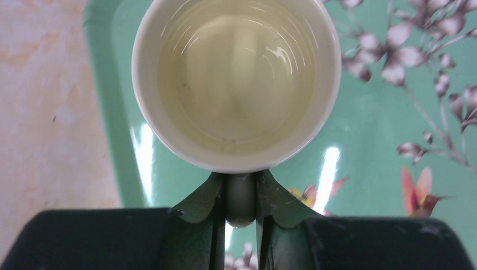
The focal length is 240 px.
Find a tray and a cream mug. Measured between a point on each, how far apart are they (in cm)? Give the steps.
Tray: at (386, 164), depth ≈ 19.9 cm
Cream mug: at (235, 84), depth ≈ 13.3 cm
Difference in the image plane ≈ 13.3 cm
Depth difference = 19.9 - 13.3 = 6.6 cm
Straight-line distance = √(difference in the image plane² + depth difference²) = √(13.3² + 6.6²) = 14.8 cm
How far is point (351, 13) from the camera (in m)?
0.18
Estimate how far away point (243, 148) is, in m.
0.13
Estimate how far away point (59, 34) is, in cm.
19.1
